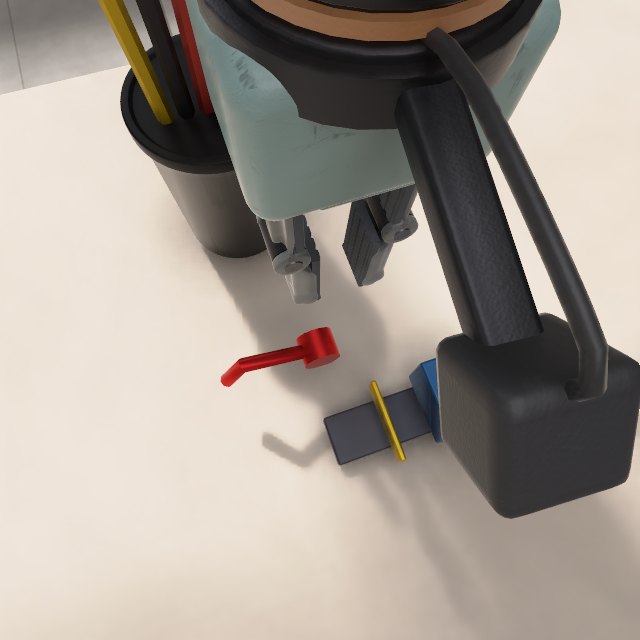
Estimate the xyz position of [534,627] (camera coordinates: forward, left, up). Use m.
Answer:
(0.321, -0.145, -0.208)

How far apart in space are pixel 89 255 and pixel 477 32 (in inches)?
15.38

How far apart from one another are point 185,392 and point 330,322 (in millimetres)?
127

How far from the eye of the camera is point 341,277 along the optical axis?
401 millimetres

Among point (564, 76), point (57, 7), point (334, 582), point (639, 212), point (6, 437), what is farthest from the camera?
point (57, 7)

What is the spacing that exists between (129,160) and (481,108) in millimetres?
432

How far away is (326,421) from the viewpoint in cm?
35.0

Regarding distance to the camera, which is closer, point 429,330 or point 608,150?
point 429,330

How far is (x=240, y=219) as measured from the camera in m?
0.341

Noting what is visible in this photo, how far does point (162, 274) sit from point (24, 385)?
134 mm

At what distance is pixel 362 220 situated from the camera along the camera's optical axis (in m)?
0.195

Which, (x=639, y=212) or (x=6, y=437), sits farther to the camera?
(x=639, y=212)

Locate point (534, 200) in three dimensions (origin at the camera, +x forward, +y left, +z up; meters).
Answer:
(0.063, -0.028, 0.016)

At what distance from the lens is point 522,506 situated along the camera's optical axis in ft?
0.237

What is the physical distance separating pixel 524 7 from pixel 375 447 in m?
0.299

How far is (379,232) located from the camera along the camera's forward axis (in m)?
0.198

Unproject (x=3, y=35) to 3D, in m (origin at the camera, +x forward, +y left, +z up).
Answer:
(1.586, 1.060, 0.953)

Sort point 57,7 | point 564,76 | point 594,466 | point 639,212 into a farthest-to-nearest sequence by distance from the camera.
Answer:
point 57,7, point 564,76, point 639,212, point 594,466

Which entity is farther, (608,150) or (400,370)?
(608,150)

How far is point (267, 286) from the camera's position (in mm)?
397

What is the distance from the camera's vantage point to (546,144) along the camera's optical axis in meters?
0.452

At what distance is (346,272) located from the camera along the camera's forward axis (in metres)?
0.403
